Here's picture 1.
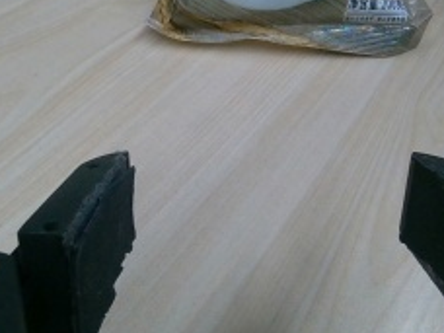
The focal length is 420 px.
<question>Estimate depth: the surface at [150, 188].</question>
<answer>Approx. 16.9 centimetres.</answer>
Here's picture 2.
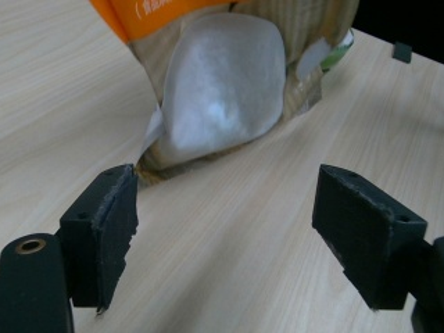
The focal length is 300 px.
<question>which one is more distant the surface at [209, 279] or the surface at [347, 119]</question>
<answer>The surface at [347, 119].</answer>
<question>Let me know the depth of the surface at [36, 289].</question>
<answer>Approx. 5.2 centimetres.</answer>
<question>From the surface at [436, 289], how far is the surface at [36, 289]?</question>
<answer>Approx. 7.8 centimetres.</answer>
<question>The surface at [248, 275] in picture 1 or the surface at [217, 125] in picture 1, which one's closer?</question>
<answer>The surface at [248, 275] in picture 1.</answer>
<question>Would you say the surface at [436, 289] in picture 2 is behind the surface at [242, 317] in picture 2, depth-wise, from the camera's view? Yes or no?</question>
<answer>No.</answer>
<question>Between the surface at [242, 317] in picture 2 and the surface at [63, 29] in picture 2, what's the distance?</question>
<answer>Approx. 29.6 centimetres.</answer>
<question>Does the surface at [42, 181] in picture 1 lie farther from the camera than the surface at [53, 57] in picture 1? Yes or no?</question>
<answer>No.</answer>
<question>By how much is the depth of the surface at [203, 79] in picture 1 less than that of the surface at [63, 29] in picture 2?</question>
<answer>7.5 centimetres.</answer>
